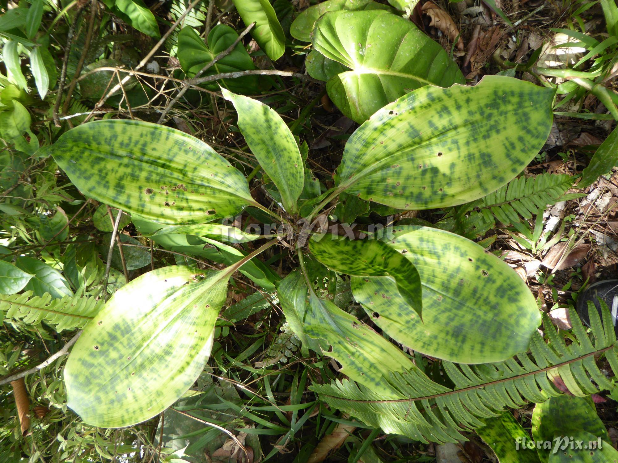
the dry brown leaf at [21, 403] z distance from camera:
650 mm
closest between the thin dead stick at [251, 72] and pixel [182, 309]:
pixel [182, 309]
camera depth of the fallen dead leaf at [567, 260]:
779 mm
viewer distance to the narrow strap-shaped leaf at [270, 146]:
555 mm
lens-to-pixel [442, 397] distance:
597 mm
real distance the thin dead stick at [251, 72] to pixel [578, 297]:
689 mm
